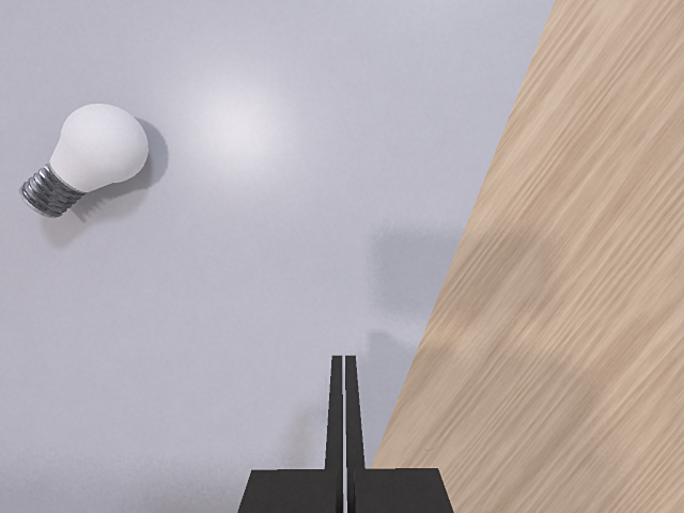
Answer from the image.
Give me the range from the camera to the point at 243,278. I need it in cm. 18.7 centimeters.
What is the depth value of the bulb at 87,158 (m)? 0.151 meters.
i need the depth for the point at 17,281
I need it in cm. 18.6 centimeters.
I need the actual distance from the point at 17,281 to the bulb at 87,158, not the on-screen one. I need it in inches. 3.0 inches.
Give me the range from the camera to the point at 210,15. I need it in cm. 17.1 centimeters.
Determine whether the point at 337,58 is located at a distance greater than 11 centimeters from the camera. Yes.
